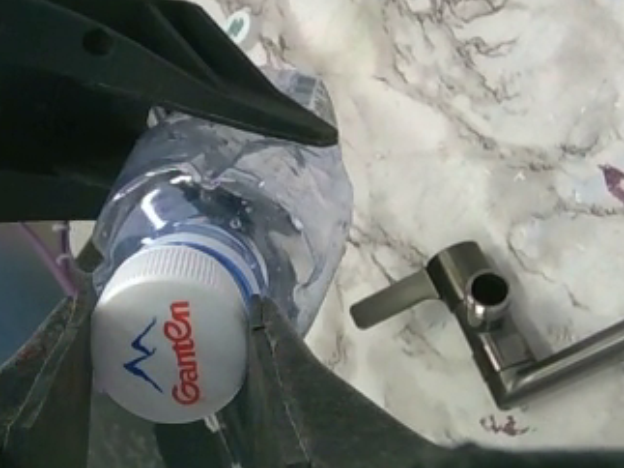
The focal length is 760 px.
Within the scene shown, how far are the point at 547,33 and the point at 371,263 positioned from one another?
164mm

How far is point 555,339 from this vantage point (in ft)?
1.311

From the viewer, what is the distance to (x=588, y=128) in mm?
407

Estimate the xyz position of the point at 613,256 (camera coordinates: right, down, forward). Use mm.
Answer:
(145, 10, 389)

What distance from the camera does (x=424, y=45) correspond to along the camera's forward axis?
1.570 feet

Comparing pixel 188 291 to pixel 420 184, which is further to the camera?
pixel 420 184

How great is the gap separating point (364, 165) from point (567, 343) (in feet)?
0.543

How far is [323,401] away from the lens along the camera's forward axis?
0.303 feet

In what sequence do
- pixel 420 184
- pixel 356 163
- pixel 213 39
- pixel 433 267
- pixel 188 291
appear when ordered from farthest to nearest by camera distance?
pixel 356 163
pixel 420 184
pixel 433 267
pixel 213 39
pixel 188 291

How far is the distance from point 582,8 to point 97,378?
1.258 ft

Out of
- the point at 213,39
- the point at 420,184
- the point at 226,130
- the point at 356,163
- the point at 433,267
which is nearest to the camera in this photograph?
the point at 226,130

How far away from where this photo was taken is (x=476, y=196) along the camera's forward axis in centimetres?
44.0

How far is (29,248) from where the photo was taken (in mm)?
727

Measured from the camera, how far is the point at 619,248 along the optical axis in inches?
15.28

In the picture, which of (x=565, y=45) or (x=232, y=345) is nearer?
(x=232, y=345)

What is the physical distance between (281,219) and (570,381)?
0.239 metres

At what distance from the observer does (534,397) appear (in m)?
0.383

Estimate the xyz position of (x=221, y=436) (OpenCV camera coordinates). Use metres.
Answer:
(-0.064, 0.140, 0.525)

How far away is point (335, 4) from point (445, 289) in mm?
228

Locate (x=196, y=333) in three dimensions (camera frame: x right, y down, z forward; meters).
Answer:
(-0.021, 0.017, 0.133)

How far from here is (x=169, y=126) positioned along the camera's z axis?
8.72 inches

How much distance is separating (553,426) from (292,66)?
0.294 m

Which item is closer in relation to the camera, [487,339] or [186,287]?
[186,287]
